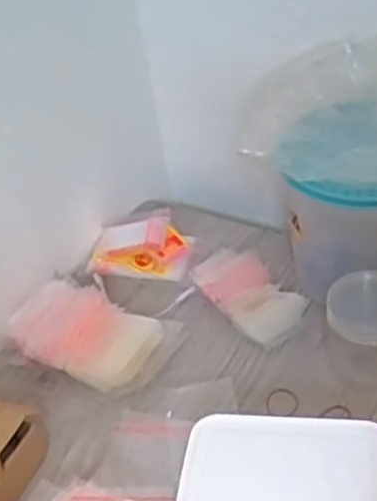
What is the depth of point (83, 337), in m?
0.855
